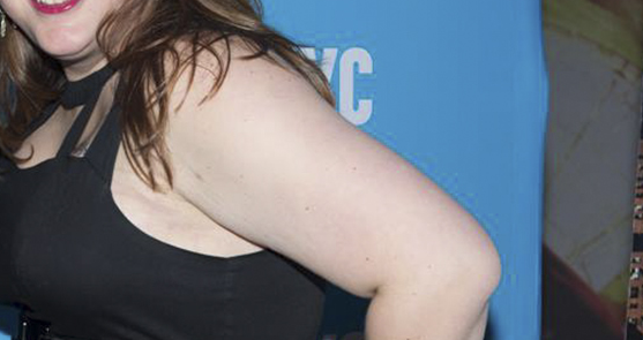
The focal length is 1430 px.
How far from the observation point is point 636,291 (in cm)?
299

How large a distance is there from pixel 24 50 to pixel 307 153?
618 millimetres

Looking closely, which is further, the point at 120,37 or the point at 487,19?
the point at 487,19

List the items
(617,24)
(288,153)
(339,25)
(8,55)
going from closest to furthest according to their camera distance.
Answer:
(288,153)
(8,55)
(339,25)
(617,24)

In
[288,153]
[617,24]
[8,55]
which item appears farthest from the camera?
[617,24]

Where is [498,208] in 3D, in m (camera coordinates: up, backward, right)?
(-0.08, -2.86, 0.35)

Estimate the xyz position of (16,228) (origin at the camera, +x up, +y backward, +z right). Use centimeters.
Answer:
(-7, -180, -39)

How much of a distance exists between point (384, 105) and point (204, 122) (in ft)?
3.63

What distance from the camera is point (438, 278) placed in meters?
1.70

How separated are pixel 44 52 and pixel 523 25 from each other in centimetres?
118

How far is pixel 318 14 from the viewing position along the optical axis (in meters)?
2.65

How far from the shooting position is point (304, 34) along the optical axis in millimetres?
2645

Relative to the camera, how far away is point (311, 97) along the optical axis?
5.56 ft

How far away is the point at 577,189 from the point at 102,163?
328cm

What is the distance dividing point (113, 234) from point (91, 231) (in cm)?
3

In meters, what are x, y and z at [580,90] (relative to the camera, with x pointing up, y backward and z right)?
(0.26, -4.81, 0.85)

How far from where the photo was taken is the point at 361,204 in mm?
1653

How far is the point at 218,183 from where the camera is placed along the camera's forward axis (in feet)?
5.46

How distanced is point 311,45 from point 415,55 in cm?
22

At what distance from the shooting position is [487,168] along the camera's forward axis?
2.85 metres

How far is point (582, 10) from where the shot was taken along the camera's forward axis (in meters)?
4.85

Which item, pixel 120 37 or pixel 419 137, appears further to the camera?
pixel 419 137

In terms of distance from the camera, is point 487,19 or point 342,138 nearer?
point 342,138
